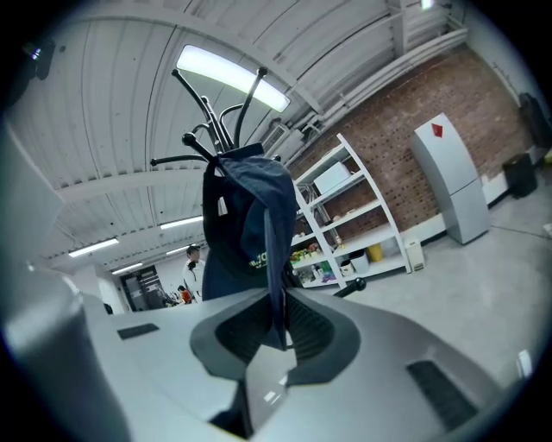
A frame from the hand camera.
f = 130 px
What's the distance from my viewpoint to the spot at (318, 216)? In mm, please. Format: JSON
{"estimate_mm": 2335}
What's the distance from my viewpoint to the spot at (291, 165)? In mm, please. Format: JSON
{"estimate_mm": 2661}
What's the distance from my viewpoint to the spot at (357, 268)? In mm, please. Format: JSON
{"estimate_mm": 1622}
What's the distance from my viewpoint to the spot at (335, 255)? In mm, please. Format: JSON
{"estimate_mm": 1811}
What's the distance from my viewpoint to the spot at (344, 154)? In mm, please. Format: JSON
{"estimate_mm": 1655}
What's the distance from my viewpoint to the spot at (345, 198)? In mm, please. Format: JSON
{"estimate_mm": 2107}
